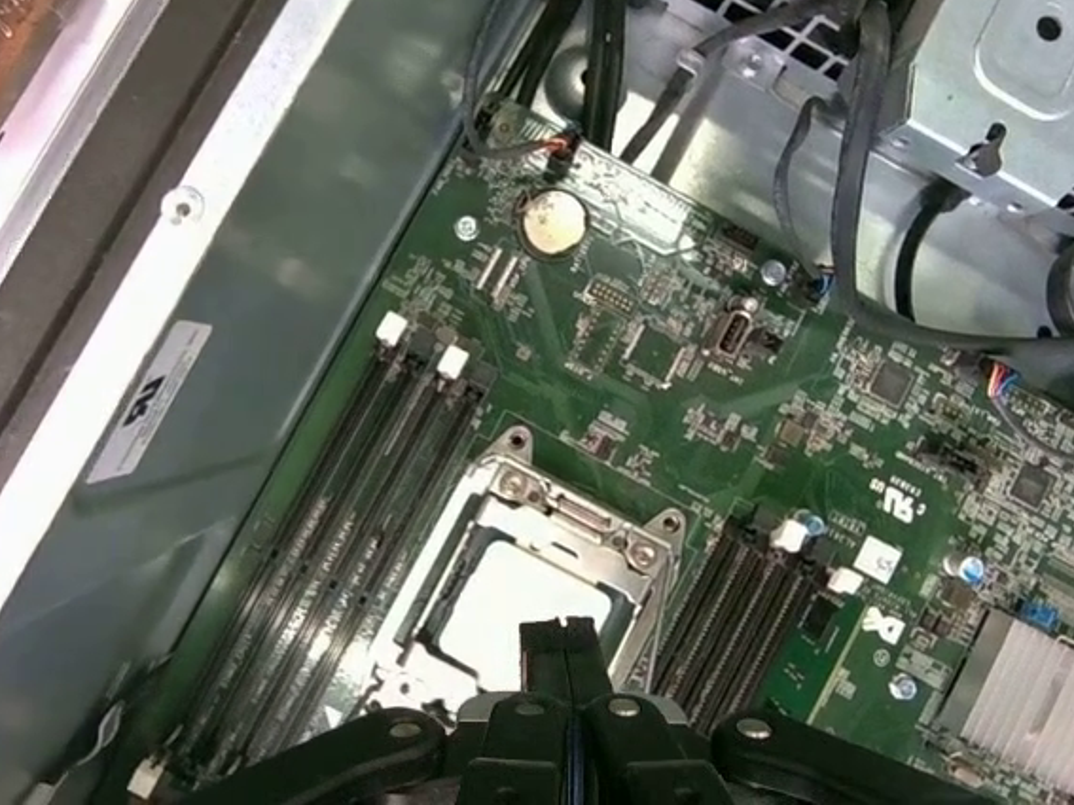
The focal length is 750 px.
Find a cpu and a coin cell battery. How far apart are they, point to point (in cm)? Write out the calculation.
Cpu: pixel (485, 603), depth ≈ 22.7 cm
Coin cell battery: pixel (550, 224), depth ≈ 23.6 cm
Difference in the image plane ≈ 11.8 cm
Depth difference = 23.6 − 22.7 = 0.9 cm
Distance = √(difference in the image plane² + depth difference²) = √(11.8² + 0.9²) = 11.8 cm
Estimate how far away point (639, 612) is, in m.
0.23
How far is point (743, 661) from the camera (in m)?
0.23
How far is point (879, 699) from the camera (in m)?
0.24
